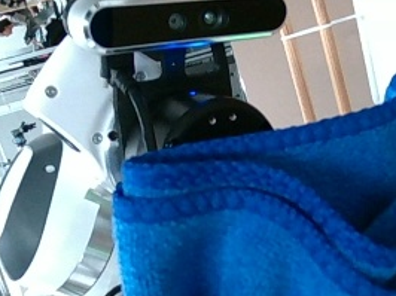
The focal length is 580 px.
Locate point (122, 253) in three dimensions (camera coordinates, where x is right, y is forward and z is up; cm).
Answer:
(-1.7, 13.4, -2.5)

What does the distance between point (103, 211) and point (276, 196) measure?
271 mm

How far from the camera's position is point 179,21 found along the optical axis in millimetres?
296

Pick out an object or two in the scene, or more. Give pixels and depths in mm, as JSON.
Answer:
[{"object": "towel", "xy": [320, 290], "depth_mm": 137}]

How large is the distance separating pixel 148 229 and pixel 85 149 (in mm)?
210

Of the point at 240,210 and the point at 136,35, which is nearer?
the point at 240,210

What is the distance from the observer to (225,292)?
0.14 m

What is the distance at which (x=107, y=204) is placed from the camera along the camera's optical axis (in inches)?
15.19

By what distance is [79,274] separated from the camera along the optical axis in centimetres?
41.1

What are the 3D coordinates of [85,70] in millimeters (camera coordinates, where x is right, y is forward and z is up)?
(-63, 336, 43)

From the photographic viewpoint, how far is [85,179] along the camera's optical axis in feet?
1.25

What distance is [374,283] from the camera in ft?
0.45

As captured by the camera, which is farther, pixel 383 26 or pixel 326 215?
pixel 383 26

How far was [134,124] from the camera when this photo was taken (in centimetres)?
30.6

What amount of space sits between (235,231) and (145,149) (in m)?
0.17

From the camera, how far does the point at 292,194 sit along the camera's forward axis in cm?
13.3

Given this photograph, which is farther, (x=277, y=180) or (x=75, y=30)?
(x=75, y=30)

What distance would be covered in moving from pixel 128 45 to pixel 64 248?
17.6 cm
